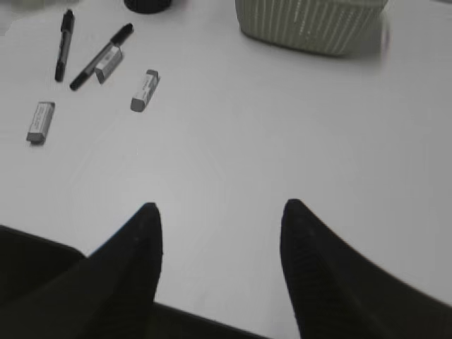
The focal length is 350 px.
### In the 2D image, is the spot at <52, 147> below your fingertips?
no

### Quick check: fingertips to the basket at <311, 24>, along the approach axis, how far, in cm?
36.5cm

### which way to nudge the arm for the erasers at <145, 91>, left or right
left

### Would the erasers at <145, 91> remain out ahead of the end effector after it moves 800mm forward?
no

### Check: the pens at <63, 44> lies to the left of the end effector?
yes

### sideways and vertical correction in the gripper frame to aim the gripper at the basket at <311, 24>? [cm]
11.8cm right, 4.3cm up

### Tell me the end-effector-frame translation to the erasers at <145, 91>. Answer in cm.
8.8cm left, 2.8cm down, 31.3cm forward

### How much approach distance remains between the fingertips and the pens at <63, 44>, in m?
0.382m

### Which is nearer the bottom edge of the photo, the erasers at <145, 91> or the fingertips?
the fingertips

